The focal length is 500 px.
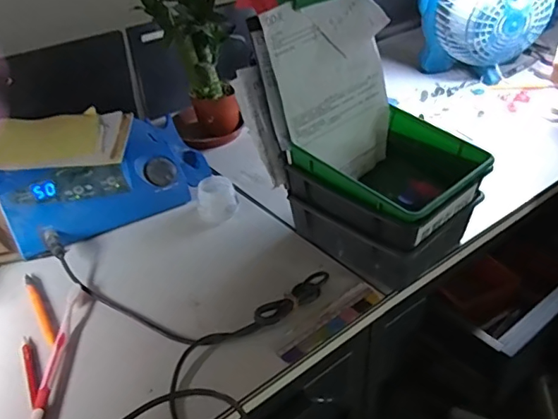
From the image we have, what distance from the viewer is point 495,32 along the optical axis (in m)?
0.892

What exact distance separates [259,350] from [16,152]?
1.407ft

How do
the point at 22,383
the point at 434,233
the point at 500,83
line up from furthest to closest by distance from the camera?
1. the point at 500,83
2. the point at 434,233
3. the point at 22,383

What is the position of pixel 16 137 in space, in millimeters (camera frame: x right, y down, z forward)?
(-352, -93, 697)

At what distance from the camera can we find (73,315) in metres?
0.523

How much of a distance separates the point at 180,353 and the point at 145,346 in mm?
37

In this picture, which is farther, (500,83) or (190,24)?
(500,83)

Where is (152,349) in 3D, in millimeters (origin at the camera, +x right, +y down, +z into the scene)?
(-122, 137, 477)

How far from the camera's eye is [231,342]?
48.6 cm

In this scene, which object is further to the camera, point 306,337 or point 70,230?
point 70,230

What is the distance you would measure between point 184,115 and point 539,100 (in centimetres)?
63.0

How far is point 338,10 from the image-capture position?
0.549 m

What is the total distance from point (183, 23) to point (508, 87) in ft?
1.989

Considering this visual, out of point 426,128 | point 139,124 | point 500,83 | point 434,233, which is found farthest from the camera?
point 500,83

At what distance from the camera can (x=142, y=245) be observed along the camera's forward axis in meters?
0.626

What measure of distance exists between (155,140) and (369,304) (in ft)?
1.250

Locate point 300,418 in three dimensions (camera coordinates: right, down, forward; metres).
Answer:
(0.024, 0.230, 0.526)

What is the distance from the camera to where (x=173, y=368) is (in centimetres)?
46.3

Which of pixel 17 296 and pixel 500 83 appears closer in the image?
pixel 17 296

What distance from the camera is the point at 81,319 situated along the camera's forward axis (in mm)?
523

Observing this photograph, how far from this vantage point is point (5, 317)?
53.6 centimetres

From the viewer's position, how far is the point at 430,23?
0.955m

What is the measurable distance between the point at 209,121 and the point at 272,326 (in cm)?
42.2
